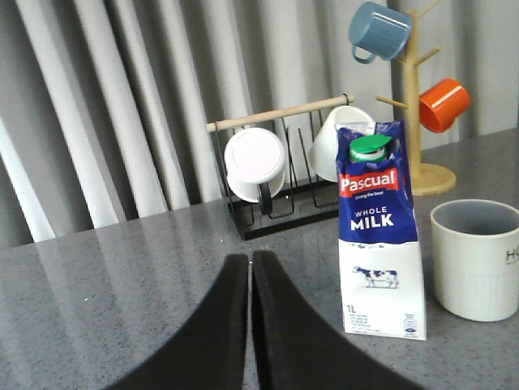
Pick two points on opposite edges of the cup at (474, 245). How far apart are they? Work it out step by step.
Physical size ≈ 12.4 cm
Edges: (474, 199), (474, 320)
Size in the image = 320 − 199 = 121 px
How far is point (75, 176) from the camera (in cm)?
76.3
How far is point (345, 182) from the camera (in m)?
0.35
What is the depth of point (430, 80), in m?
0.81
